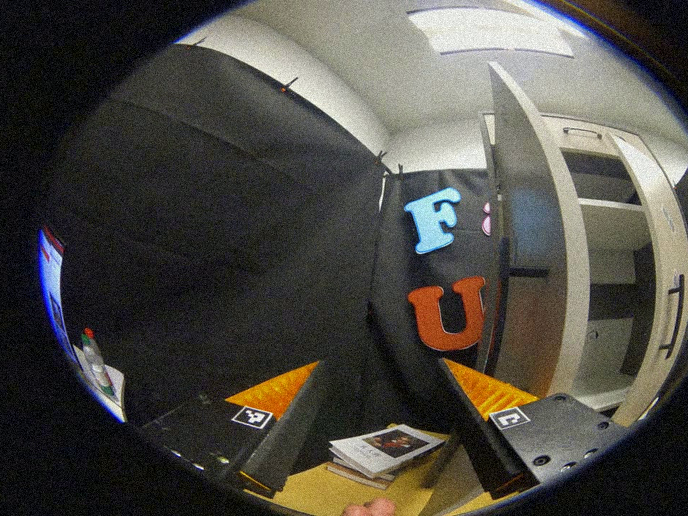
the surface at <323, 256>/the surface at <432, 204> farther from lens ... surface at <432, 204>
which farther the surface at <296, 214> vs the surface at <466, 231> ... surface at <466, 231>
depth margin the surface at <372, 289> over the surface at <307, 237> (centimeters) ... 27.3
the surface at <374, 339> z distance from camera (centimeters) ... 99.9
